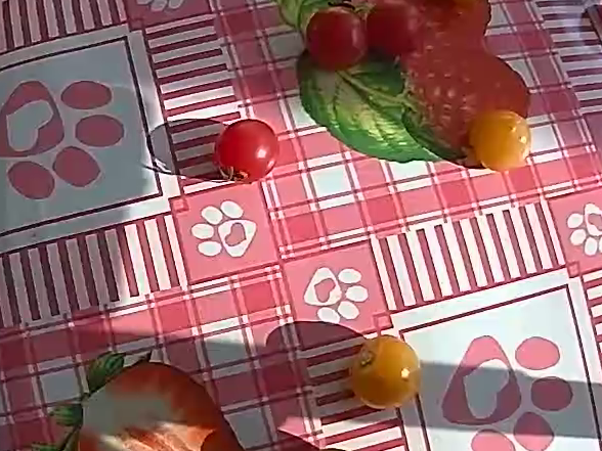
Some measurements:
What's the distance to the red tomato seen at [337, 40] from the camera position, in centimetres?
about 19.6 centimetres

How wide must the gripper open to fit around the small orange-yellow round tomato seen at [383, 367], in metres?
about 0.021 metres

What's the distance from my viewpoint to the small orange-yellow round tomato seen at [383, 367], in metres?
about 0.179 metres

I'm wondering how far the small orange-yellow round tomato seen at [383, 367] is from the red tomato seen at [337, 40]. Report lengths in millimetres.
about 107 millimetres

